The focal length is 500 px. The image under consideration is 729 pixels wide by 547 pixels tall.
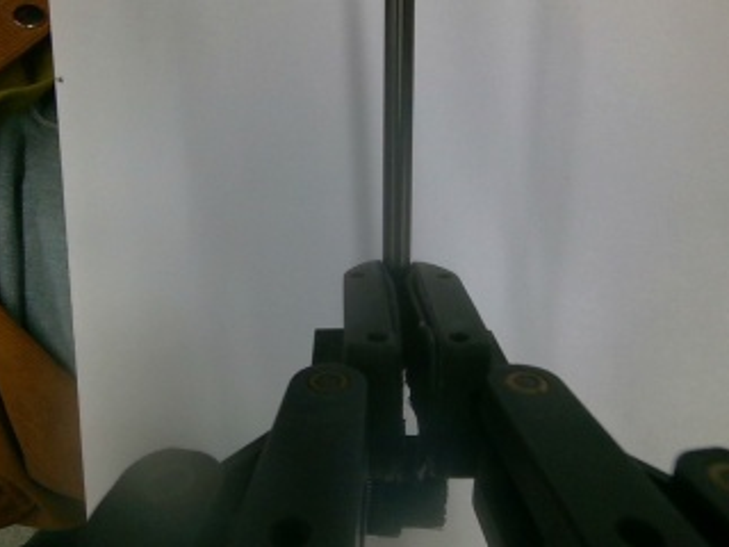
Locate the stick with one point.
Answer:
(395, 126)

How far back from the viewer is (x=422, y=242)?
0.546 feet

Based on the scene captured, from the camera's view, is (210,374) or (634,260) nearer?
(634,260)

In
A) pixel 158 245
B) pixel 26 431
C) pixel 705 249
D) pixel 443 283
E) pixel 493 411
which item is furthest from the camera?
pixel 26 431

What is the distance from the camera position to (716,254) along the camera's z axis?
6.11 inches

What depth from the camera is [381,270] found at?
0.378 ft

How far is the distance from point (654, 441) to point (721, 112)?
10.5 cm

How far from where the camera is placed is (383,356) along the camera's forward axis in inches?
3.10

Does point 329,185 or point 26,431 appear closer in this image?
point 329,185

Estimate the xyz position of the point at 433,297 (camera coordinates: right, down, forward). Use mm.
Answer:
(13, 4, 94)

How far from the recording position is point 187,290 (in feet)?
0.585

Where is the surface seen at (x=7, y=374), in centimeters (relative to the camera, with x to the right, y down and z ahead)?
(-18.0, 5.1, 24.3)

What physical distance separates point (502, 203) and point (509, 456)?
0.365 ft

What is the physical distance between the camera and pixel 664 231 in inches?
6.17

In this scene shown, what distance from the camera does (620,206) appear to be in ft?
0.517

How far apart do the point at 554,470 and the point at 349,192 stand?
0.126 m

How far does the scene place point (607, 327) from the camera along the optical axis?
16.1 centimetres

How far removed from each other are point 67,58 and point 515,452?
0.200 meters
